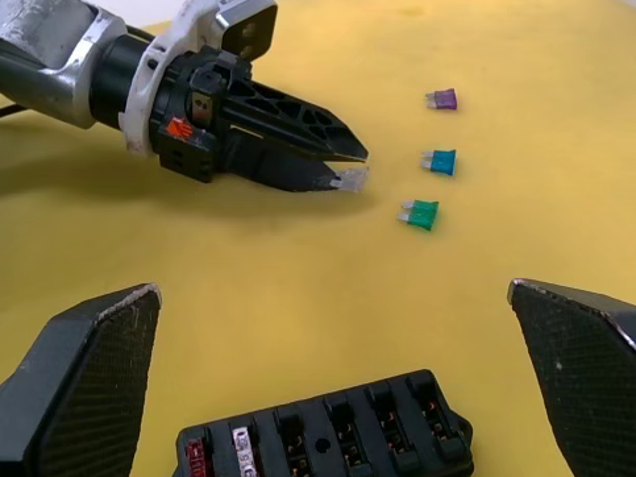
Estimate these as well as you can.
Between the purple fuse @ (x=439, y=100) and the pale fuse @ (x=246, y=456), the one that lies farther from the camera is the purple fuse.
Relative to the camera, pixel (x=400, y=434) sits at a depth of 16cm.
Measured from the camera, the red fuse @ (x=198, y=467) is 15cm away.
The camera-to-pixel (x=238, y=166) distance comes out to 28cm.
